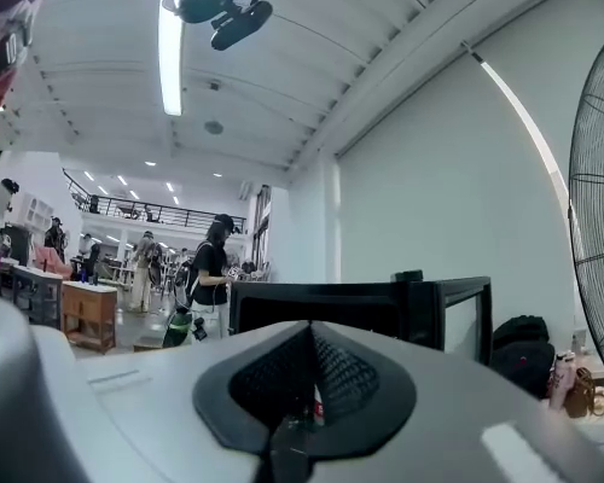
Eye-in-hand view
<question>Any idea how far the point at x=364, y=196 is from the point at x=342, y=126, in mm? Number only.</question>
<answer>824</answer>
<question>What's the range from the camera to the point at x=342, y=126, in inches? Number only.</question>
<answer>67.3</answer>
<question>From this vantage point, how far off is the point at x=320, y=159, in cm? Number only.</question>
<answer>211.5</answer>
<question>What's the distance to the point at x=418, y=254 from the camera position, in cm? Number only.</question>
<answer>109.4</answer>
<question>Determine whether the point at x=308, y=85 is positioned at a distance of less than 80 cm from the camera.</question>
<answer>no</answer>
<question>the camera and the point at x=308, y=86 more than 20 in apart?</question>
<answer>yes</answer>
